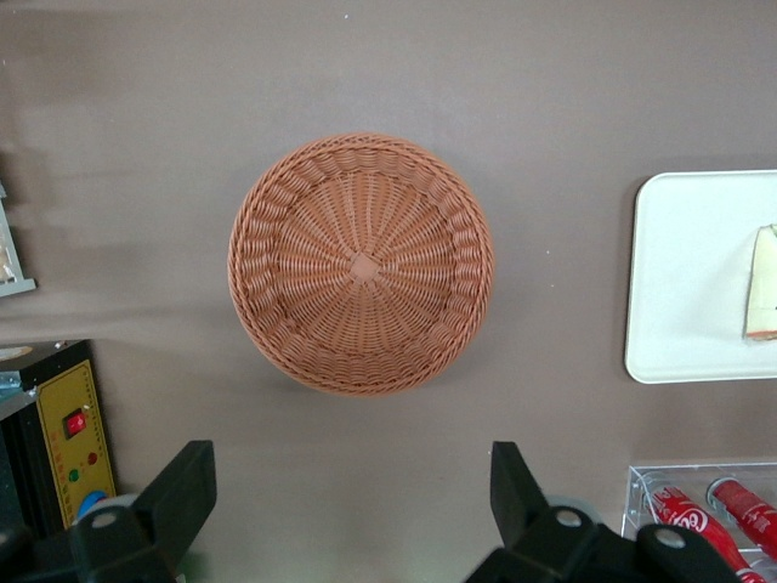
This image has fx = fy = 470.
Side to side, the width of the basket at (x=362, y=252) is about 29.1 centimeters.
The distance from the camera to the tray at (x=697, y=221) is 57.7 centimeters.
